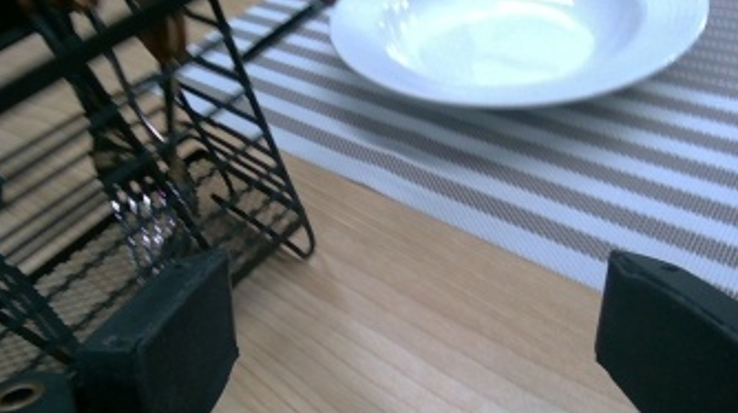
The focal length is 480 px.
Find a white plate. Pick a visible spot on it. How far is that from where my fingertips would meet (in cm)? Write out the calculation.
Where the fingertips would meet: at (410, 277), depth: about 11.2 cm
White plate: at (482, 45), depth: about 31.0 cm
Ahead = object depth - fingertip depth = 31.0 - 11.2 = 19.8 cm
Right of the fingertips: about 6.2 cm
Down from the fingertips: about -13.8 cm
Straight-line distance = sqrt(ahead^2 + right^2 + down^2) = sqrt(19.8^2 + 6.2^2 + (-13.8)^2) = 24.9 cm
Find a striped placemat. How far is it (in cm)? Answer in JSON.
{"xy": [681, 171], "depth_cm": 22.8}
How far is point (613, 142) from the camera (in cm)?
24.7
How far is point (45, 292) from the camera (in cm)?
24.4
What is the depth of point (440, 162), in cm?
25.6
